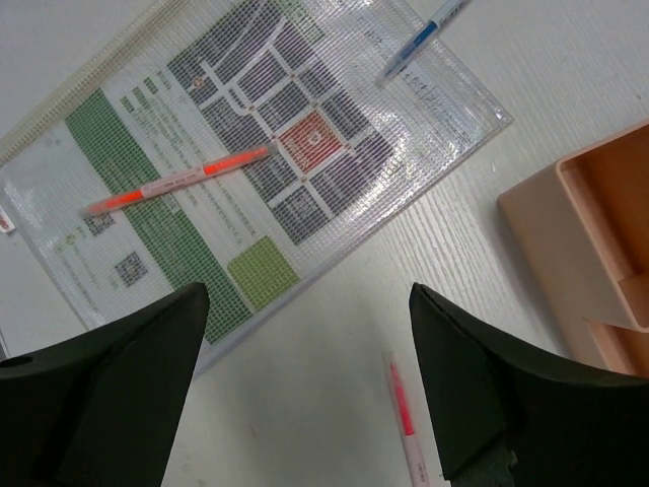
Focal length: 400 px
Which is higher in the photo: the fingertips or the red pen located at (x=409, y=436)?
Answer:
the fingertips
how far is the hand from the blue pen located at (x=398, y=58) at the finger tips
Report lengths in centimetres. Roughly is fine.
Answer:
20
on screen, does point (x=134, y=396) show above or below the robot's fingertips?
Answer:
below
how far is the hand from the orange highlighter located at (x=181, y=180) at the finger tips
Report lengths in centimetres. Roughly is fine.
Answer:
18
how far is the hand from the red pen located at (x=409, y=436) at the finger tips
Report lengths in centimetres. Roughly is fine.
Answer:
16
